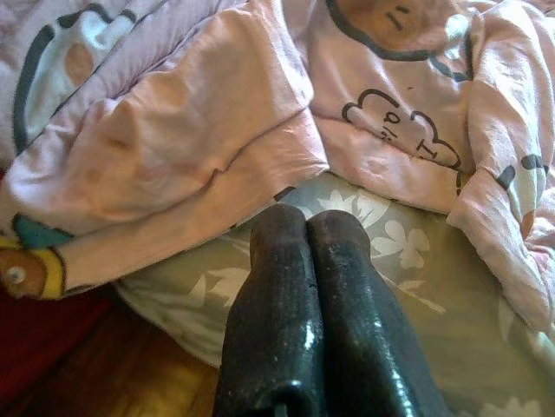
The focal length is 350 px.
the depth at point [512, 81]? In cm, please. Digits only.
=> 29.2
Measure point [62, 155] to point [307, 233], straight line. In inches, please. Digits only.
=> 11.0
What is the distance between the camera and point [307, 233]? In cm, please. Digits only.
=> 8.5
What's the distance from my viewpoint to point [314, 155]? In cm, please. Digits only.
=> 25.6
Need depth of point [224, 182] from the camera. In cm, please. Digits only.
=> 27.2
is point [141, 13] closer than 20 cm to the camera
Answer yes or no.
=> No
